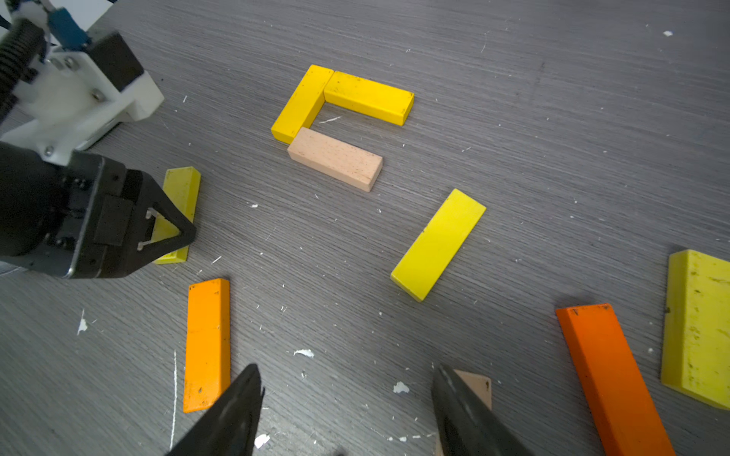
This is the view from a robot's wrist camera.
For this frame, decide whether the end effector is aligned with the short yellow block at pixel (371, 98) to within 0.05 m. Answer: No.
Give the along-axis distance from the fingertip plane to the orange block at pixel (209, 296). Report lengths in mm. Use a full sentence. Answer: Looking down the gripper's axis, the fingertips are behind the orange block at pixel (209, 296) by 101 mm.
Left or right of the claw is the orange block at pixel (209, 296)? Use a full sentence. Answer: In this image, the orange block at pixel (209, 296) sits on the gripper's left.
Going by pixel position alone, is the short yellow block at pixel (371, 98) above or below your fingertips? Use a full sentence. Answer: In the camera image, the short yellow block at pixel (371, 98) is above the fingertips.
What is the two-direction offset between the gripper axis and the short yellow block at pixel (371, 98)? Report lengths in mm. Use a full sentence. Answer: To line the gripper up with the short yellow block at pixel (371, 98) in its own frame, it should move 16 mm to the right and 83 mm up.
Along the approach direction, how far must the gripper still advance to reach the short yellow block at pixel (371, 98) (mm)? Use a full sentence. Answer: Along the gripper's pointing direction, the short yellow block at pixel (371, 98) lies ahead of the fingertips by 223 mm.
